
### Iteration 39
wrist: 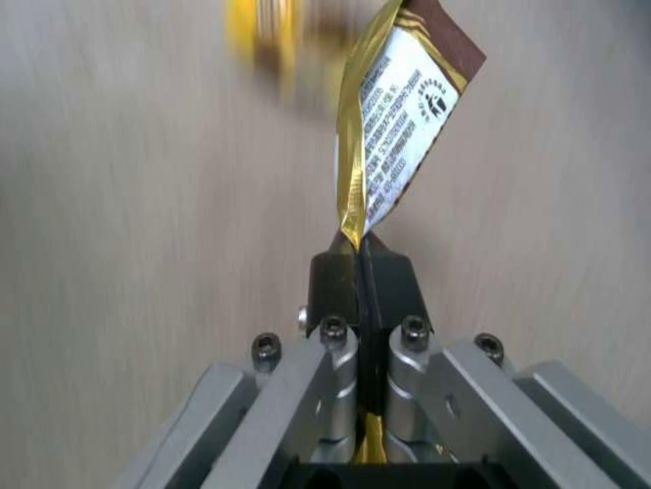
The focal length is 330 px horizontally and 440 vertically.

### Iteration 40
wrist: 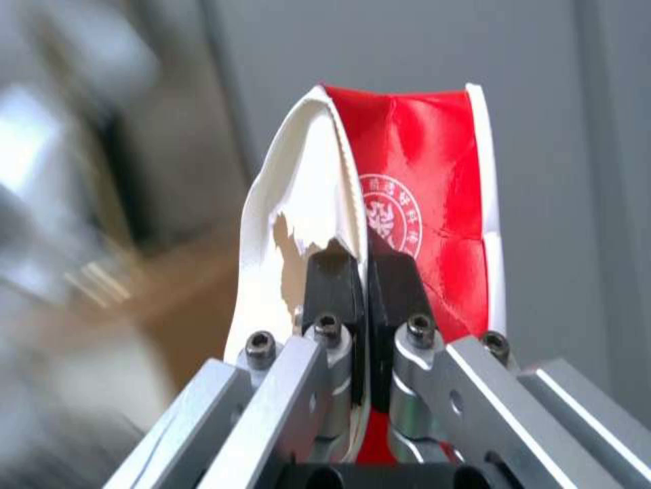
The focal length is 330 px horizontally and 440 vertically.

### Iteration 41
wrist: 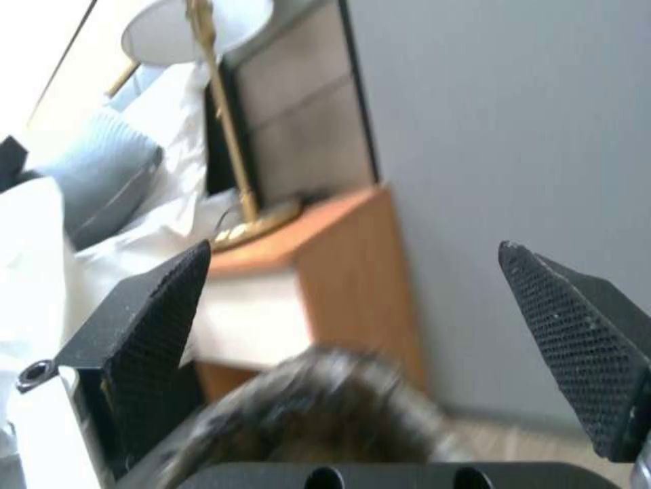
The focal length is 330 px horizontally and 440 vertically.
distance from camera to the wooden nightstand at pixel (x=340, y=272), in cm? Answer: 52.3 cm or so.
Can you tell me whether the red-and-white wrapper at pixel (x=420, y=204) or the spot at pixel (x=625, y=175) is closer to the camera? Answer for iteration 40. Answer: That would be the red-and-white wrapper at pixel (x=420, y=204).
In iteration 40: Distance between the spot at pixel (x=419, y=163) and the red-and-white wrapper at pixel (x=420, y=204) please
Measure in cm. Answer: Approximately 1.5 cm.
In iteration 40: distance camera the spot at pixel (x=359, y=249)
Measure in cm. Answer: It's about 13.1 cm away.
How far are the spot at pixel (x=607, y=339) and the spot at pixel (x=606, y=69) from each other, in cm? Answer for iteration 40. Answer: Around 25.8 cm.
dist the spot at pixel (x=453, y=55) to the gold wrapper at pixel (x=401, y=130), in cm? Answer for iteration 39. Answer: Straight line: 3.1 cm.
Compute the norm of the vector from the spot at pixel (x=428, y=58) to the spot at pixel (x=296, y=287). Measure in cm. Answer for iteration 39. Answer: I'd say 11.4 cm.
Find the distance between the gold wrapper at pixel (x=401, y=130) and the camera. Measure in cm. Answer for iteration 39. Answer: 12.9 cm or so.
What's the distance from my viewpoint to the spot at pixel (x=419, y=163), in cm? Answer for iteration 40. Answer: It's roughly 15.9 cm from the lens.
